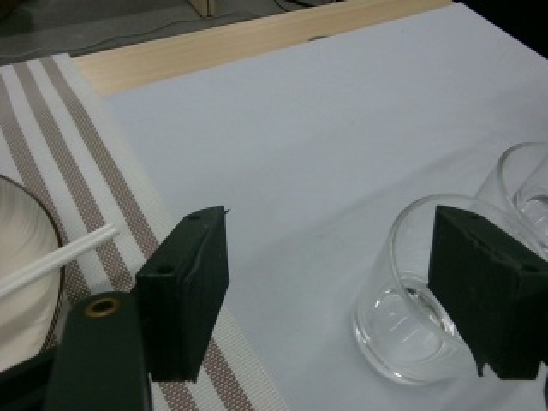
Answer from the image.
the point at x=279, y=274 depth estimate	23.2 cm
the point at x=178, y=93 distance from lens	32.3 cm
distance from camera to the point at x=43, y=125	28.8 cm
